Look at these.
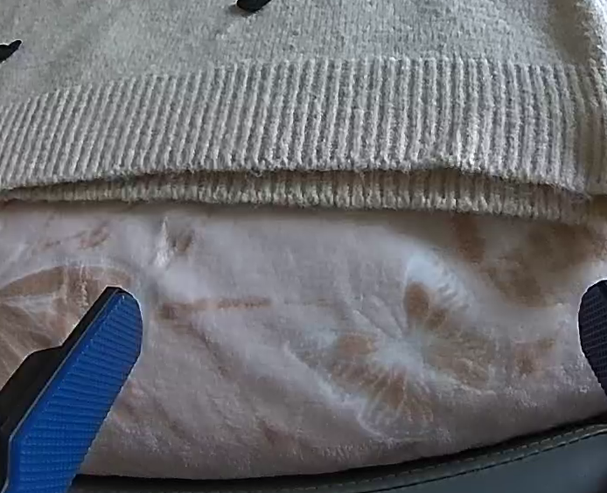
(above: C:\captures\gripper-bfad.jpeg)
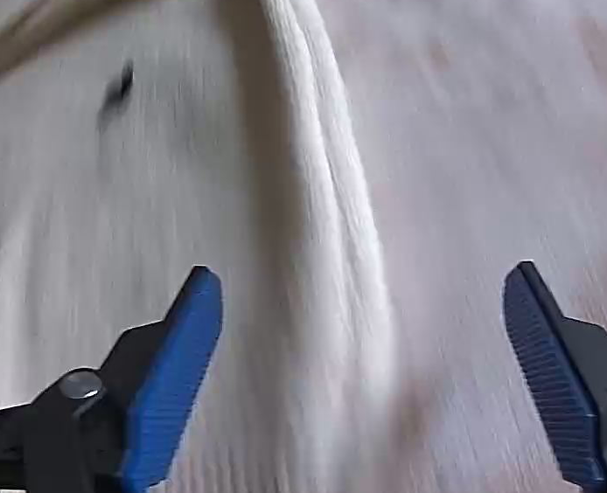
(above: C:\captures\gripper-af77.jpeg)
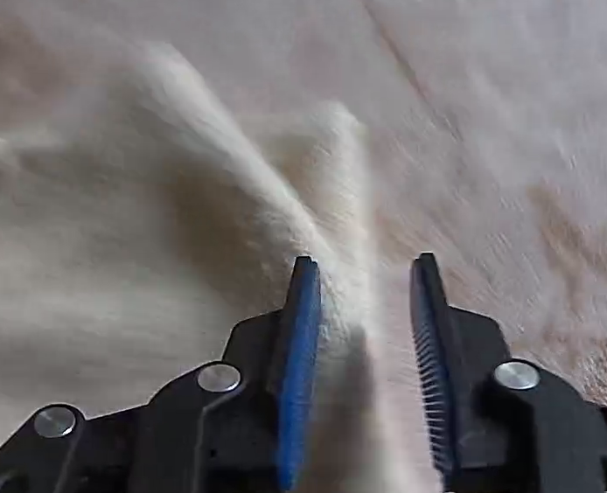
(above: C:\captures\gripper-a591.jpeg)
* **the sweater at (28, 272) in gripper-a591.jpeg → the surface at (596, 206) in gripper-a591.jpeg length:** 21.8 cm.
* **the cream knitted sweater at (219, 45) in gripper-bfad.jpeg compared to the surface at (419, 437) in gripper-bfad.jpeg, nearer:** The surface at (419, 437) in gripper-bfad.jpeg.
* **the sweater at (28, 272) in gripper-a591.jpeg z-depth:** 20.9 cm.
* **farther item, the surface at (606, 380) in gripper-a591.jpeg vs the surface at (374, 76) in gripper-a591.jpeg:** The surface at (374, 76) in gripper-a591.jpeg.
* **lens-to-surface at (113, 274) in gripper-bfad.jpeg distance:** 18.9 cm.
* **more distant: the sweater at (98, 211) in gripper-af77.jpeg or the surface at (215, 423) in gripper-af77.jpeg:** The sweater at (98, 211) in gripper-af77.jpeg.
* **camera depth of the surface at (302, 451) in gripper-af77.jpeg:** 14.2 cm.
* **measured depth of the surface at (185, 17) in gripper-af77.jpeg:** 22.7 cm.
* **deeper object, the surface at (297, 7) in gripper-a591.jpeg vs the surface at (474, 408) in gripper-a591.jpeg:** The surface at (297, 7) in gripper-a591.jpeg.
